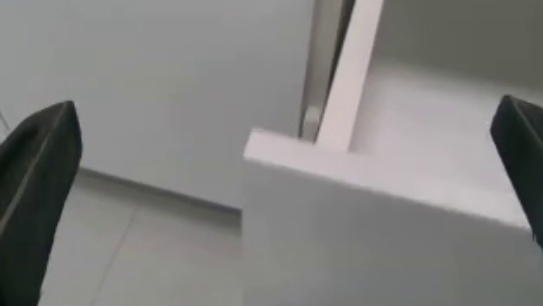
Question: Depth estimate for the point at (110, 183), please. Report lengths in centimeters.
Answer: 75.2 centimeters or so.

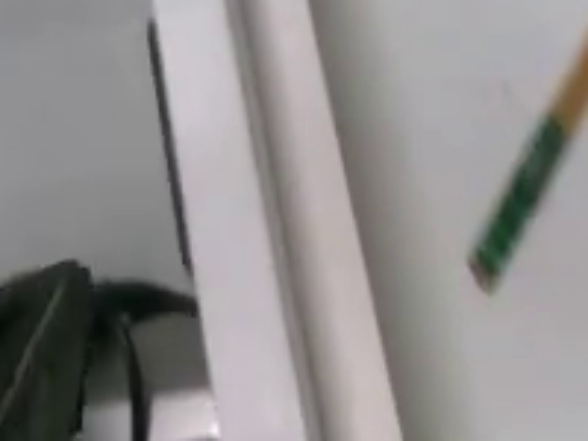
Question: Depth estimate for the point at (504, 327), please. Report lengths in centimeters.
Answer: 37.7 centimeters or so.

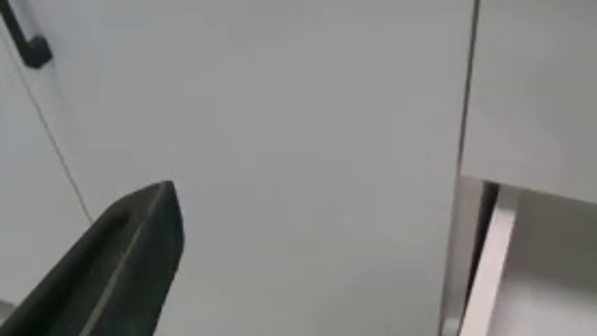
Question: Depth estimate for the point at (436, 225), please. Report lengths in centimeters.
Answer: 55.1 centimeters or so.

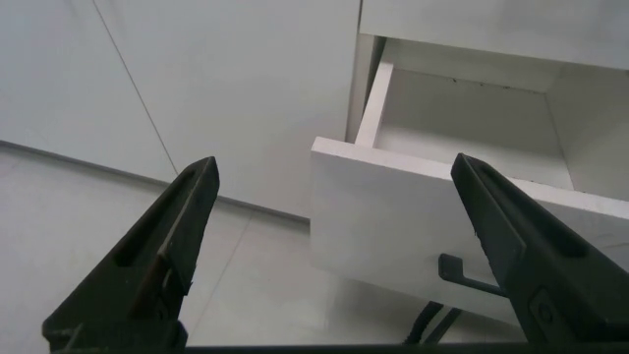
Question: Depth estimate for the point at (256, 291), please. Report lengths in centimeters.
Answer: 63.8 centimeters or so.

